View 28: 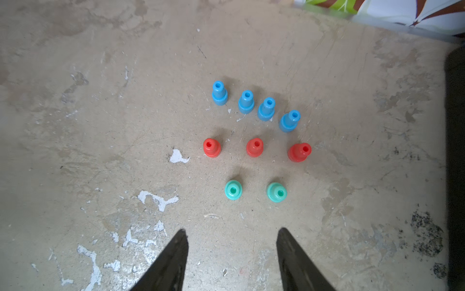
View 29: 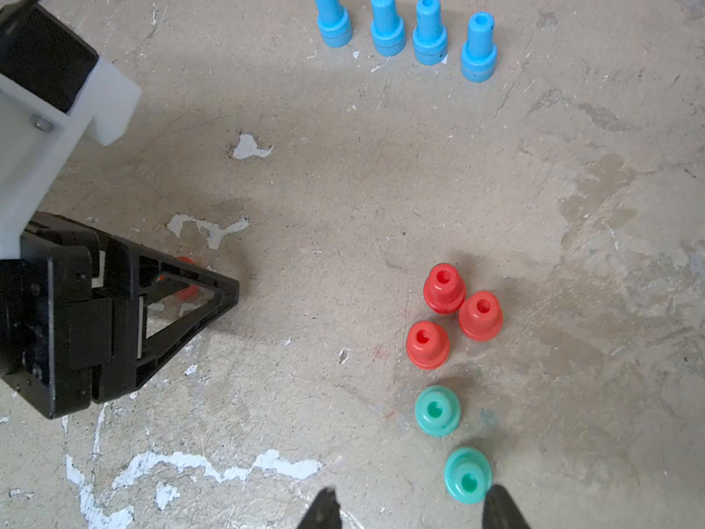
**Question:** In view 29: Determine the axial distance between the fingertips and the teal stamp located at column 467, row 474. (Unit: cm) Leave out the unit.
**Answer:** 7.4

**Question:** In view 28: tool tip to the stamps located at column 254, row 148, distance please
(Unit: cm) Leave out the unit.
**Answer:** 14.3

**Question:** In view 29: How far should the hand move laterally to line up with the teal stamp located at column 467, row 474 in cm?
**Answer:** 2.8 right

